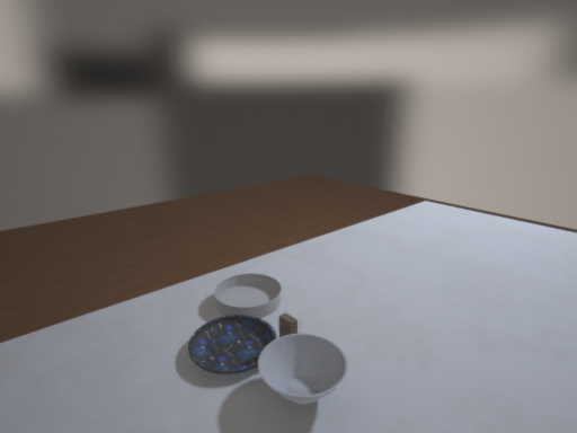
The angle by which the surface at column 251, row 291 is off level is 0 deg.
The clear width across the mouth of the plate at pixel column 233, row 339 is 13.5 centimetres.
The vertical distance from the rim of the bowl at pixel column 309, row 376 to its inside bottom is 4.7 centimetres.
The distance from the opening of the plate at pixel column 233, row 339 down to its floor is 1.7 centimetres.
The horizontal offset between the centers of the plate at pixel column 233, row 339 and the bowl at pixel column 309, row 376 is 14.5 centimetres.
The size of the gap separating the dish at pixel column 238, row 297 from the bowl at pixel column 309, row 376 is 13.2 centimetres.
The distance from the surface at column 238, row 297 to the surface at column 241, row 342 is 14.4 centimetres.
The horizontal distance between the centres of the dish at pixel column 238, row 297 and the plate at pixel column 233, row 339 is 14.7 centimetres.
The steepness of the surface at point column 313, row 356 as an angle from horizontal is 52 deg.
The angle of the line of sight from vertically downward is 72 deg.
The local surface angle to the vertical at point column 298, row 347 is 36 deg.
